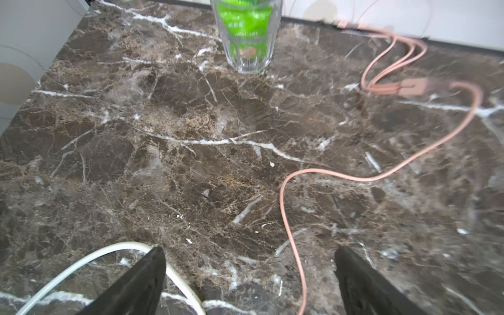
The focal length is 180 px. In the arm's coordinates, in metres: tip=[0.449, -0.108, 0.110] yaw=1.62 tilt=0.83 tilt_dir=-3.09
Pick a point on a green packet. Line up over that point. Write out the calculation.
Green packet: at (245, 22)
Where the gripper would land: (251, 243)
Error right in the picture: about -0.004 m
Error up in the picture: about 0.204 m
Picture right, in the arm's axes = (cos(yaw), sin(yaw)) = (cos(1.62), sin(1.62)) = (-0.049, 0.999)
Picture up, in the arm's axes = (-sin(yaw), cos(yaw)) = (-0.999, -0.049)
Move = error right * picture right + error up * picture up = -0.004 * (-0.049, 0.999) + 0.204 * (-0.999, -0.049) = (-0.204, -0.014) m
Goal = tip + move = (0.449, -0.108) + (-0.204, -0.014) = (0.245, -0.122) m
Length of the move = sqrt((-0.204)^2 + (-0.014)^2) = 0.204 m
Lined up to begin with (within 0.02 m)? 0.204 >= 0.02, so no
